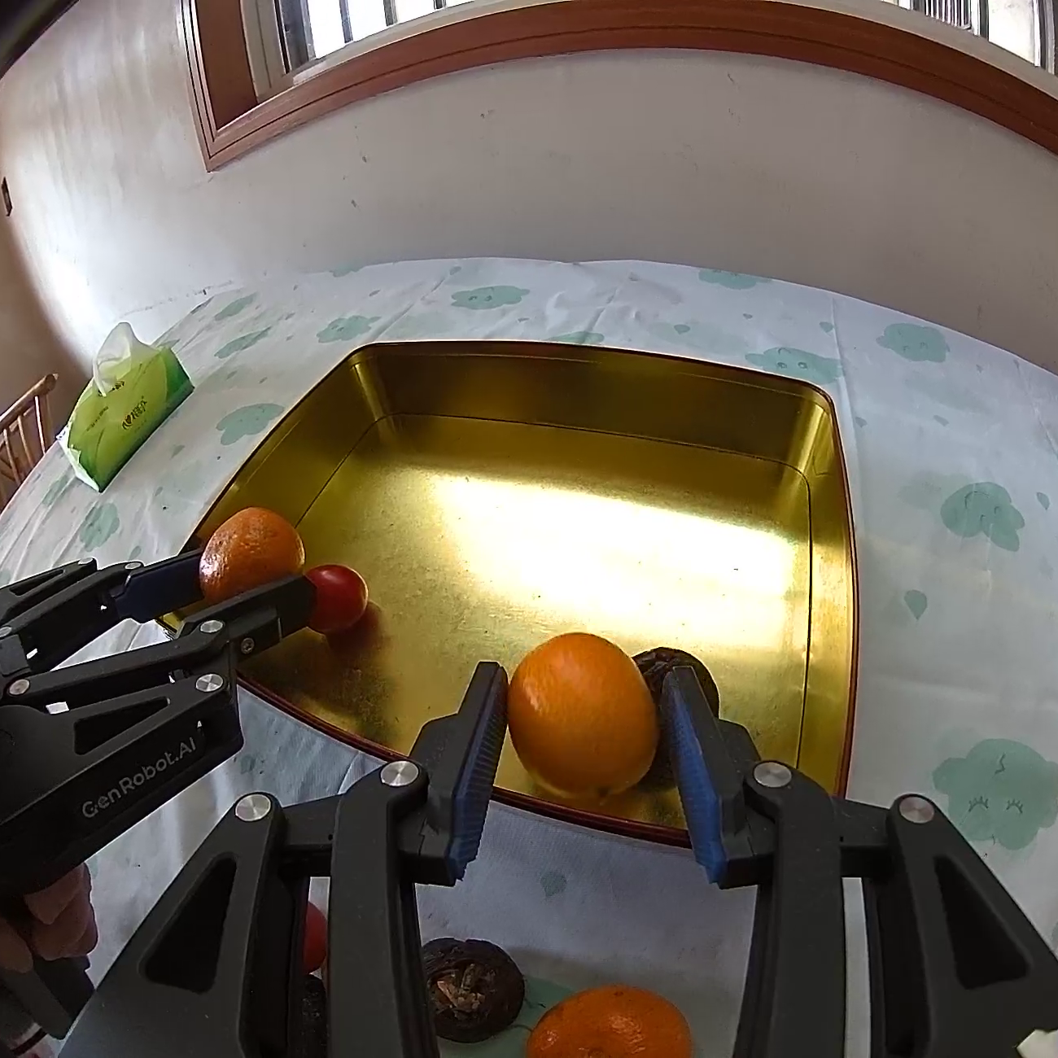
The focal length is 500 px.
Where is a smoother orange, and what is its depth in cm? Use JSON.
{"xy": [582, 714], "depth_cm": 10.1}
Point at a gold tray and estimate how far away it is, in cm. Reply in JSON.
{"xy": [587, 382], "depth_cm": 21.7}
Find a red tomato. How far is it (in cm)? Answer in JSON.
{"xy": [335, 598], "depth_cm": 17.1}
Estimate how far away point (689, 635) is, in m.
0.178
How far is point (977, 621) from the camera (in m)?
0.167
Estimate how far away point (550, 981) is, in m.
0.108
